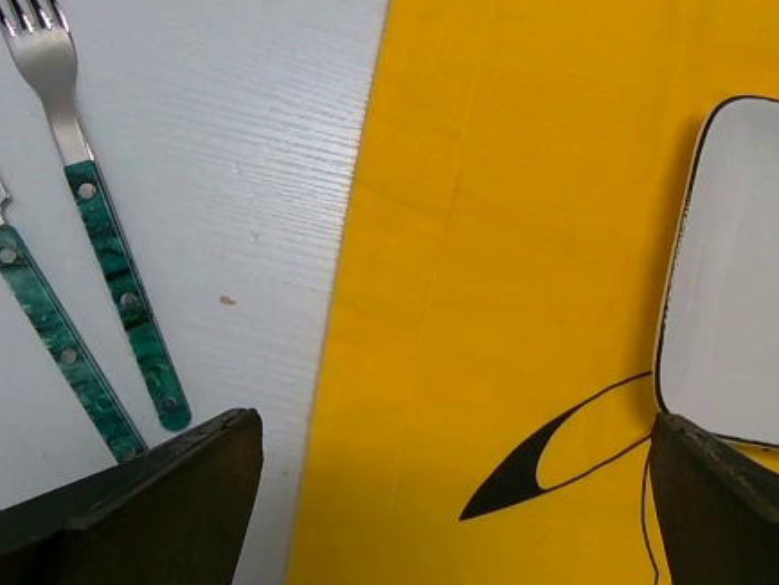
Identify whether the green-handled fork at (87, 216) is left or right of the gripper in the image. left
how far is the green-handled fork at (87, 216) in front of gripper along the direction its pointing approximately 0.139 metres
